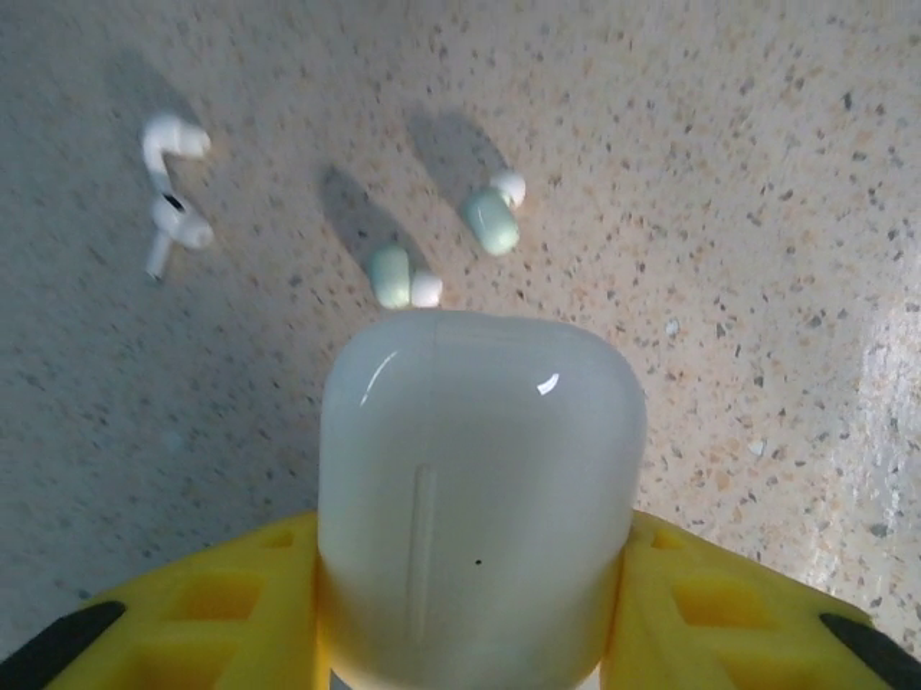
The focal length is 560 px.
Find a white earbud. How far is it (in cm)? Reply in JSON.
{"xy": [170, 135], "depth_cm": 20.6}
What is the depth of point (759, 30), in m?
0.175
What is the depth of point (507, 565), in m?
0.069
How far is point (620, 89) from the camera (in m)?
0.182
